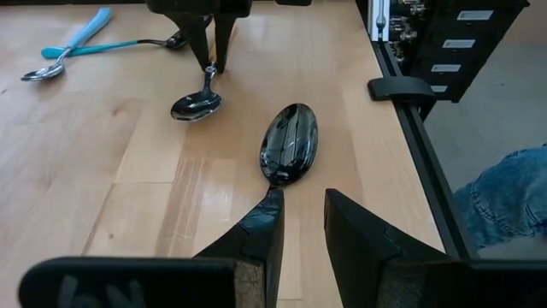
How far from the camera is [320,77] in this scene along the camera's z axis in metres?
0.282

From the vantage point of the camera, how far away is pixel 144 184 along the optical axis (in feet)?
0.680

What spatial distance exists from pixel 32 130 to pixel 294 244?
9.91 inches

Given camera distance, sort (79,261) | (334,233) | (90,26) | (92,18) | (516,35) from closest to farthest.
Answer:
(79,261), (334,233), (90,26), (92,18), (516,35)

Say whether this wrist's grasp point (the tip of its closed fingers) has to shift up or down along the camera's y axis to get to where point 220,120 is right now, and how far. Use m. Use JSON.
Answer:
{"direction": "up", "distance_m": 0.051}

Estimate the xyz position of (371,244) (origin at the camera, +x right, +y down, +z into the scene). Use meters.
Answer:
(0.022, 0.020, 0.064)

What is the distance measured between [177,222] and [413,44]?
0.415 m

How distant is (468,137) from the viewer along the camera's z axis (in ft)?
3.564

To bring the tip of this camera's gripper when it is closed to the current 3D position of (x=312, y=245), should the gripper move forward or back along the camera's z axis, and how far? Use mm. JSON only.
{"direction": "forward", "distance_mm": 67}

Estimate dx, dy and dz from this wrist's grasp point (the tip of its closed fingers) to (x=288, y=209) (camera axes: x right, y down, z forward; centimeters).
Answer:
(-0.1, 1.7, 8.3)

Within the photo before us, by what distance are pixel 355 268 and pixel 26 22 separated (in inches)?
19.99

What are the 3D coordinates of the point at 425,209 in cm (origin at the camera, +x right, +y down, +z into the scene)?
(10.3, 3.6, 19.0)

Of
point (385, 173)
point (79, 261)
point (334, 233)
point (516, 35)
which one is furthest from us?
point (516, 35)

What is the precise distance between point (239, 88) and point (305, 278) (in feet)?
0.606

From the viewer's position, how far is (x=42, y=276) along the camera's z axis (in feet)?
0.117

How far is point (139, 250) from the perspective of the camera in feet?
0.579

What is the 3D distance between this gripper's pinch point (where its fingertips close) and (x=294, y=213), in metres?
0.083

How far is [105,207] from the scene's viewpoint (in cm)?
19.6

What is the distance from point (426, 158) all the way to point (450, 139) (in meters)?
1.040

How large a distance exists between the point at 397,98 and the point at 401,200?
0.347 ft

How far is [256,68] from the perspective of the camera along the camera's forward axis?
29.3 cm

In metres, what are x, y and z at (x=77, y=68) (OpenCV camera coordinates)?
(-0.219, -0.098, 0.303)

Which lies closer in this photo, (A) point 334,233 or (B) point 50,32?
(A) point 334,233

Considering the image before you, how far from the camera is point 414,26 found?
39.7cm

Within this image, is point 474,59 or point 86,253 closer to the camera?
point 86,253

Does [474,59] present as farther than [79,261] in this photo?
Yes

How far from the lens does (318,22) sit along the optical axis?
352 millimetres
